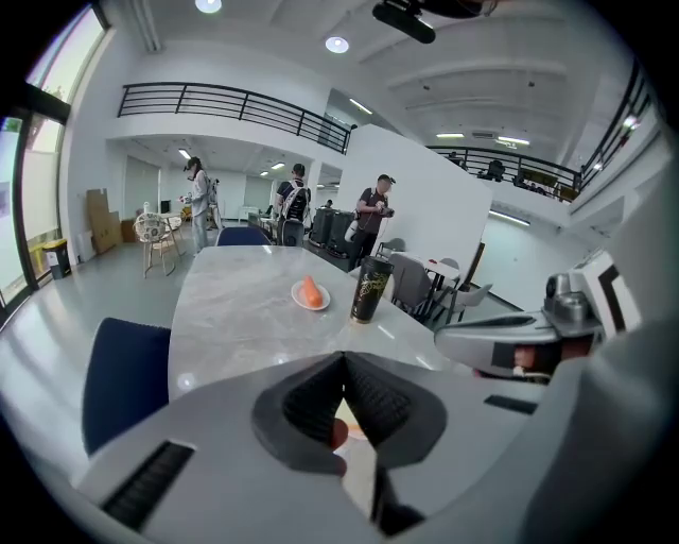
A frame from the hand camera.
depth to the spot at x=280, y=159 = 148 inches
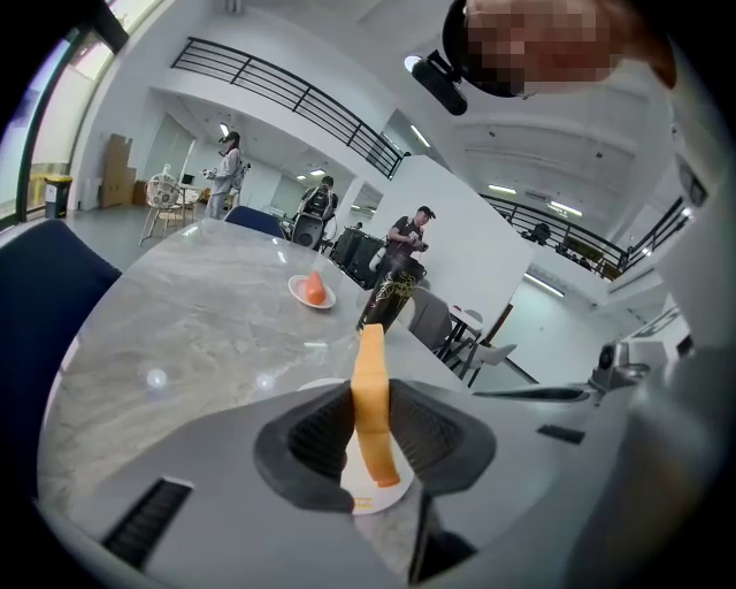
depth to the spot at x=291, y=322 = 12 inches
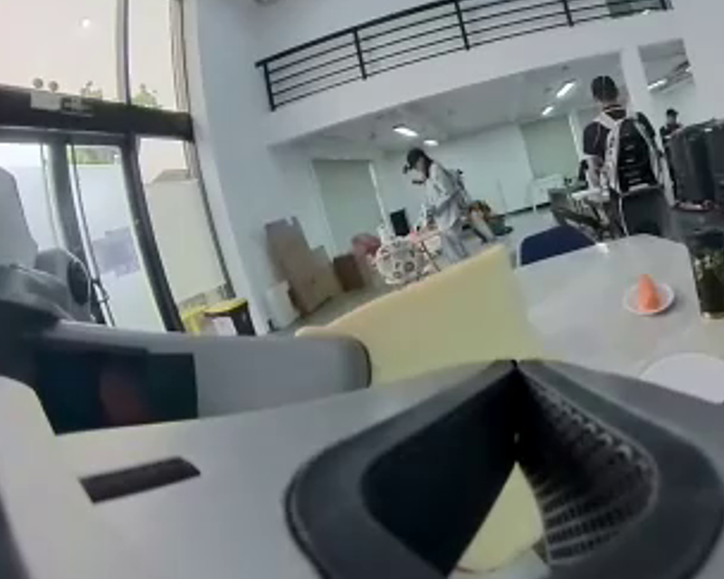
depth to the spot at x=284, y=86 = 190 inches
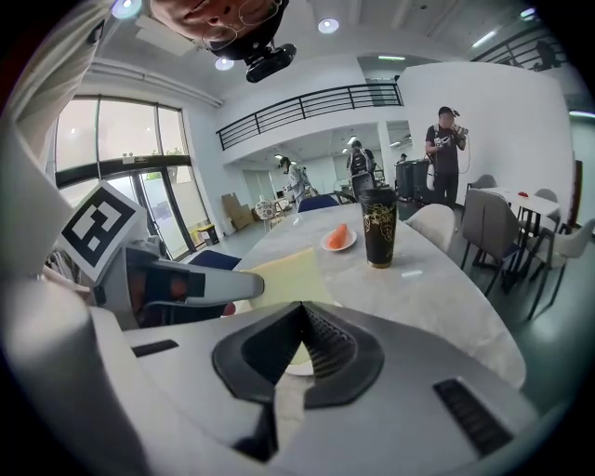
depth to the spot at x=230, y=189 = 175 inches
